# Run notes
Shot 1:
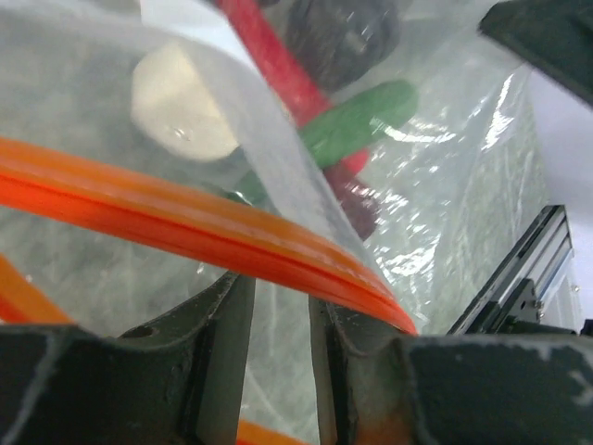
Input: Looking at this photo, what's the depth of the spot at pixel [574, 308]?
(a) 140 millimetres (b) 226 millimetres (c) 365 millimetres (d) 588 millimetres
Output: (d)
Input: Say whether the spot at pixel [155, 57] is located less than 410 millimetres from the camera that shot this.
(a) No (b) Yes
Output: (b)
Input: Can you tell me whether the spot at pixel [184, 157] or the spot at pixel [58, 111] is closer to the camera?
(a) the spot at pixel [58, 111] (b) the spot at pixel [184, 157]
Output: (a)
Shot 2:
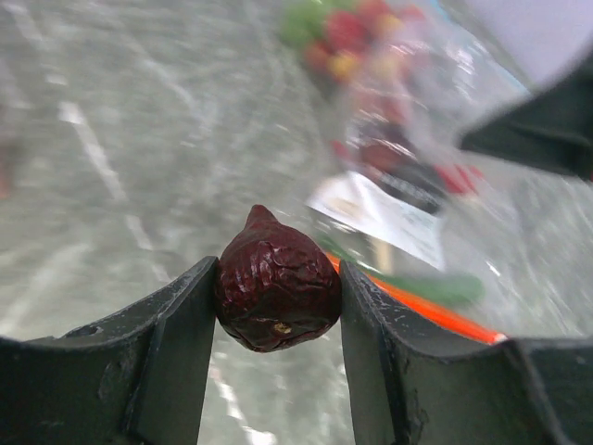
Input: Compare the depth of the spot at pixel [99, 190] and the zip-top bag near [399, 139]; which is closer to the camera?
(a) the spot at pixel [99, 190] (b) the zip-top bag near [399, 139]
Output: (a)
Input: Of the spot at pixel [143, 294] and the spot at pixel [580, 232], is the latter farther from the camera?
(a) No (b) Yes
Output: (b)
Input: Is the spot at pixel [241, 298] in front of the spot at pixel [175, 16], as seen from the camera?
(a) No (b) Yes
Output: (b)
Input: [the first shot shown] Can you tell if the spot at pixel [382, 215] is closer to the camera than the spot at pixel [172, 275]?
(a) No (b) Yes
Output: (a)
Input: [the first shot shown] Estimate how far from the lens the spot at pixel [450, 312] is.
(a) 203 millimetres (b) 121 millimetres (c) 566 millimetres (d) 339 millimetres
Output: (d)
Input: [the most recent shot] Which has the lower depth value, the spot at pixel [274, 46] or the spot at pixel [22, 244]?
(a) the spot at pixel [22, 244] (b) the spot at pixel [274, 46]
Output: (a)
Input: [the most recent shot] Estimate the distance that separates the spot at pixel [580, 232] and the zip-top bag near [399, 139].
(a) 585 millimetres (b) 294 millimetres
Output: (b)
